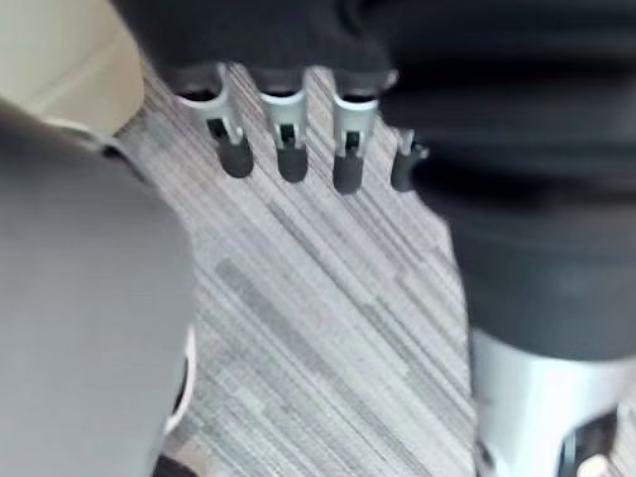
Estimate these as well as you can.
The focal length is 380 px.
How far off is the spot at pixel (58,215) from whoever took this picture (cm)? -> The spot at pixel (58,215) sits about 11.7 cm away.
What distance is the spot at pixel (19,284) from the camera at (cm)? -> It's roughly 10.5 cm from the lens.
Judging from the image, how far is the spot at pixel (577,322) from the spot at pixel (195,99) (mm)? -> My estimate is 172 mm.
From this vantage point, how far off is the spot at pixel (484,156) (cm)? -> That's 9.3 cm.
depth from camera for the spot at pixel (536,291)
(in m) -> About 0.101 m.
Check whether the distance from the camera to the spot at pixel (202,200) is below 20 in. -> no
